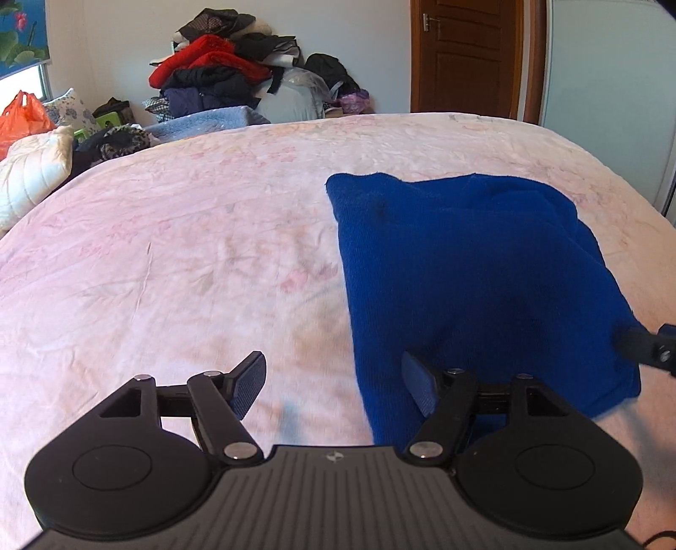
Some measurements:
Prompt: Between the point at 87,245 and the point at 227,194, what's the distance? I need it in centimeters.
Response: 20.1 cm

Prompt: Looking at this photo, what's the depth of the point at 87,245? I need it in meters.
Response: 0.315 m

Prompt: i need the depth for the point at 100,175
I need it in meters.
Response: 0.506 m

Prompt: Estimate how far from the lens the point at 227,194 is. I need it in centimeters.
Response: 37.1 cm

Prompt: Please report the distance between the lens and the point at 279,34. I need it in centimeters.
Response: 171.2 cm

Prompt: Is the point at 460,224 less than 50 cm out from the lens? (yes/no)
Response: yes

